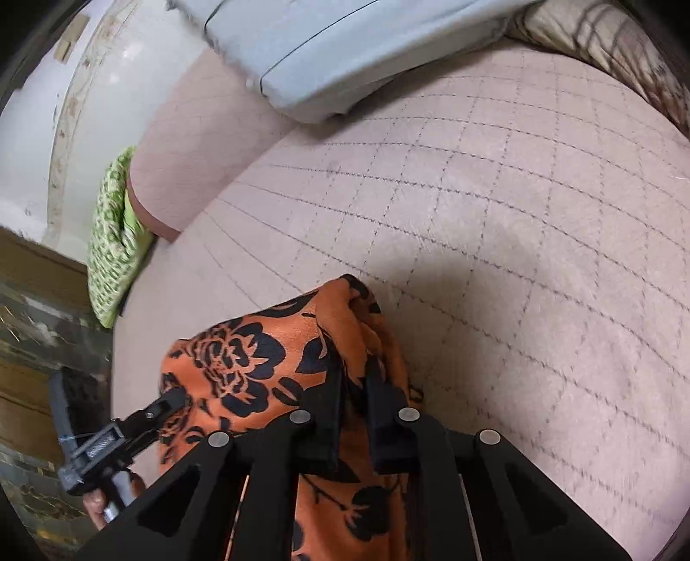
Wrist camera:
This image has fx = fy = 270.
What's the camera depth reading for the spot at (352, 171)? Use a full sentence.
The depth of the spot at (352, 171) is 21 centimetres.
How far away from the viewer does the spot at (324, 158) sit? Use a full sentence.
In camera coordinates, the spot at (324, 158) has a depth of 25 centimetres.
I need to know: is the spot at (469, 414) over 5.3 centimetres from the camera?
yes
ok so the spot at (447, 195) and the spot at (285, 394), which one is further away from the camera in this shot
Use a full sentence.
Out of the spot at (447, 195) and the spot at (285, 394), the one further from the camera is the spot at (447, 195).
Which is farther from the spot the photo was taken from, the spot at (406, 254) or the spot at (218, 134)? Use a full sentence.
From the camera's viewpoint, the farther of the spot at (406, 254) and the spot at (218, 134) is the spot at (218, 134).
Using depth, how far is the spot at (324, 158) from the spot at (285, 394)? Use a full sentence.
Measured in 3D, the distance from the spot at (324, 158) to the spot at (285, 394) is 23 centimetres.
